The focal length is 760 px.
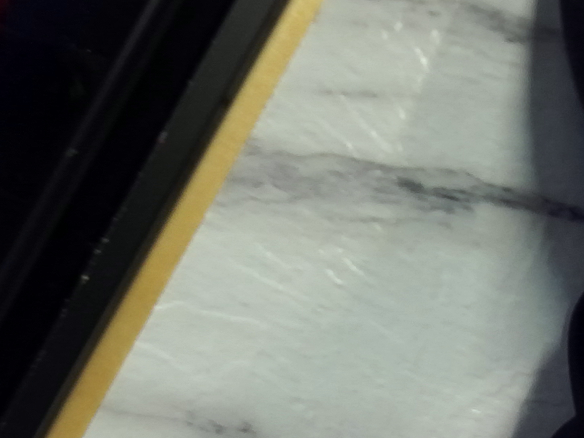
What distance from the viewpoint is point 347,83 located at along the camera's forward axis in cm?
17.8

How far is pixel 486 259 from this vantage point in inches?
7.43

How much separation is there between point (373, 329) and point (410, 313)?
10 mm

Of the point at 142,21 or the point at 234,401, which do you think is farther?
the point at 234,401

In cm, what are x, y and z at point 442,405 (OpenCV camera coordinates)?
(3.9, 4.8, 19.1)

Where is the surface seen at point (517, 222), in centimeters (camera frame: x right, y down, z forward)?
(5.7, 0.1, 18.9)

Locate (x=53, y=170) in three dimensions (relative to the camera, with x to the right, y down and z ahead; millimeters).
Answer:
(-46, -9, 159)

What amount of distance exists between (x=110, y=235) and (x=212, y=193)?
2.4 cm

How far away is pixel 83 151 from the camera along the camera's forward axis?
162 mm

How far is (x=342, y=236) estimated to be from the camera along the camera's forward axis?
7.16 inches

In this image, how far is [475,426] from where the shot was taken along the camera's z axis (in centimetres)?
19.3

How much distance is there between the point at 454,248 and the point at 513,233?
0.02m

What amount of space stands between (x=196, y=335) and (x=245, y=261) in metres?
0.02

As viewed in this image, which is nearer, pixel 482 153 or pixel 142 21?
pixel 142 21

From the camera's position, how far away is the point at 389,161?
0.597 feet

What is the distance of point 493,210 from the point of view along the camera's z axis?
0.19m

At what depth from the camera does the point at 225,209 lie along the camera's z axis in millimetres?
177

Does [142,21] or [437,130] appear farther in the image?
[437,130]

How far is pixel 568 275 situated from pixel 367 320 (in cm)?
5.6

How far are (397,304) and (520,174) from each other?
0.04 metres

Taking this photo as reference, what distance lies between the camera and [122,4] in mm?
161
